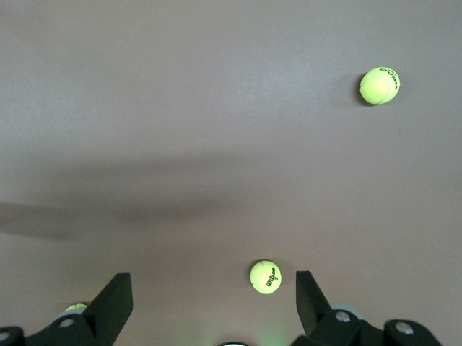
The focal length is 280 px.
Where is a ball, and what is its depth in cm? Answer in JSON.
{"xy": [380, 83], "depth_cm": 50.1}
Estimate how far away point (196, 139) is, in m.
0.59
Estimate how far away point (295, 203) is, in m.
0.61
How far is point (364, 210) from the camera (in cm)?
61.1
